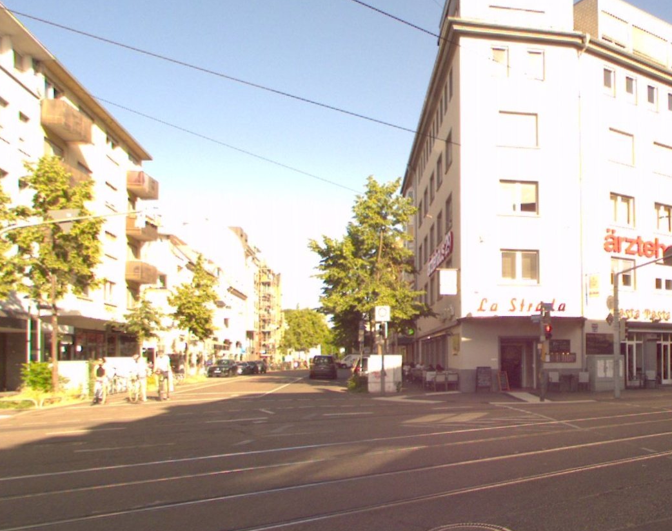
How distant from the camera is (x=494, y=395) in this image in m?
24.2

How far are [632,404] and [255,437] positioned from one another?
1298 cm

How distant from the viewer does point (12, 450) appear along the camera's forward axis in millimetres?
11522

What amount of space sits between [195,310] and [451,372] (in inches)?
880

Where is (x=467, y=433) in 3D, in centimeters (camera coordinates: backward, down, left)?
(-1167, 319, -257)

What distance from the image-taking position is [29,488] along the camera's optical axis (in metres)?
7.91

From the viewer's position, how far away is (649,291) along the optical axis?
94.3 ft

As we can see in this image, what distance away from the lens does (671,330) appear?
29.0 metres

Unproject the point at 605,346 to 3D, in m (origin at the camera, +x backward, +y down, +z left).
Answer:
(-27.18, 3.60, -12.67)

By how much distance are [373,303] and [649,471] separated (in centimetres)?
2337

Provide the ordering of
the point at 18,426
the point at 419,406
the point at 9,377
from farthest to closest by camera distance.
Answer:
the point at 9,377
the point at 419,406
the point at 18,426

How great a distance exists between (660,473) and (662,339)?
25.5m

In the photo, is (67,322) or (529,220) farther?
(67,322)

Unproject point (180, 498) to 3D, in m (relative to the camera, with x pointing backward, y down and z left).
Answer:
(-6.99, 2.46, 1.57)

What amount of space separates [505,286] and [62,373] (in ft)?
59.2

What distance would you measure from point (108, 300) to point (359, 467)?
39.6 metres

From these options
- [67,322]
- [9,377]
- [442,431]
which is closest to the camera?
[442,431]

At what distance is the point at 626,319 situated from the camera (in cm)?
2767

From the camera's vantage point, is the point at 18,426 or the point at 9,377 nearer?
the point at 18,426

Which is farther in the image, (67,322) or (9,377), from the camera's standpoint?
(67,322)

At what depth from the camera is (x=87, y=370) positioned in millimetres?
27781

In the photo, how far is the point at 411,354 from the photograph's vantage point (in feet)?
164

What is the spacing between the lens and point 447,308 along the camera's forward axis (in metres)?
30.7
